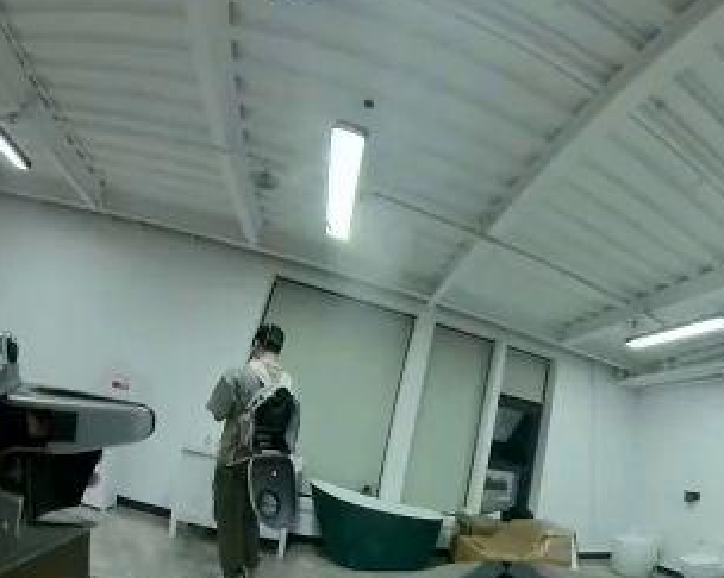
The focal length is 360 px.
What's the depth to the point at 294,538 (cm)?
309.9 centimeters.
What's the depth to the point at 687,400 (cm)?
289.9 centimeters.
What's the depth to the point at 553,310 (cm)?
353.2 centimeters.
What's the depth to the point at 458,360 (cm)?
398.8 centimeters.
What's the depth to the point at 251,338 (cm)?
388.5 centimeters.
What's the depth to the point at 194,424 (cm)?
352.1 centimeters.
